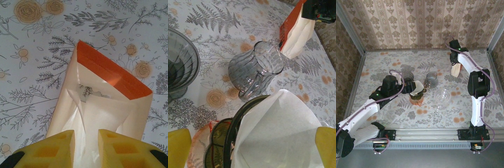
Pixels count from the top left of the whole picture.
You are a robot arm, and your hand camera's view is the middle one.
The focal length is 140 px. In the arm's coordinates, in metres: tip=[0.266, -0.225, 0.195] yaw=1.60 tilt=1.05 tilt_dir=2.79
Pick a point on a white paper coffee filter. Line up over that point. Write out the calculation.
White paper coffee filter: pixel (280, 130)
Where the gripper would land: (212, 143)
Gap right in the picture ~ 0.057 m
Gap up in the picture ~ 0.012 m
Picture right, in the arm's axes = (cos(yaw), sin(yaw)) = (cos(1.60), sin(1.60)) = (-0.029, 1.000)
Picture up, in the arm's axes = (-sin(yaw), cos(yaw)) = (-1.000, -0.029)
Move = gap right * picture right + gap up * picture up = 0.057 * (-0.029, 1.000) + 0.012 * (-1.000, -0.029) = (-0.014, 0.057) m
New position = tip + move = (0.266, -0.225) + (-0.014, 0.057) = (0.252, -0.168) m
Distance to move = sqrt((-0.014)**2 + 0.057**2) = 0.059 m
Lined up to begin with (within 0.02 m)? 0.059 >= 0.02, so no
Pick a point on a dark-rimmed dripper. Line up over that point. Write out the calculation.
Dark-rimmed dripper: pixel (233, 130)
Where the gripper would land: (212, 143)
Gap right in the picture ~ -0.007 m, after correcting for the viewing angle (in raw pixels, the point is right of the landing spot)
Gap up in the picture ~ 0.005 m
Picture right, in the arm's axes = (cos(yaw), sin(yaw)) = (cos(1.60), sin(1.60)) = (-0.029, 1.000)
Picture up, in the arm's axes = (-sin(yaw), cos(yaw)) = (-1.000, -0.029)
Move = gap right * picture right + gap up * picture up = -0.007 * (-0.029, 1.000) + 0.005 * (-1.000, -0.029) = (-0.005, -0.007) m
New position = tip + move = (0.266, -0.225) + (-0.005, -0.007) = (0.261, -0.232) m
Distance to move = sqrt((-0.005)**2 + (-0.007)**2) = 0.009 m
Lined up to begin with (within 0.02 m)? 0.009 < 0.02, so yes
